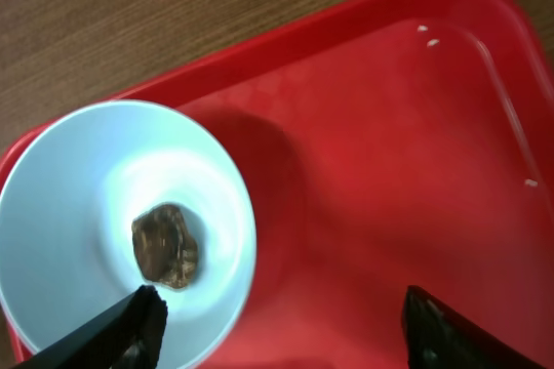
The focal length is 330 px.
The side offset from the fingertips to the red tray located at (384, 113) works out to 2.1 in to the right.
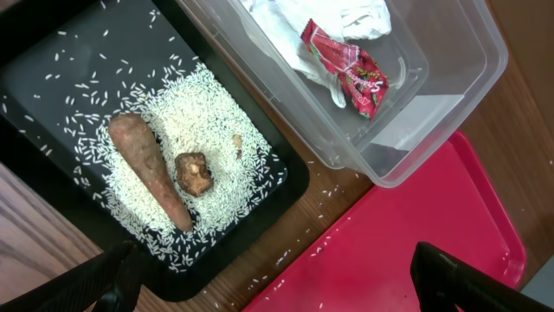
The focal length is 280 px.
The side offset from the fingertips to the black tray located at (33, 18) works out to 7.6 in to the left.
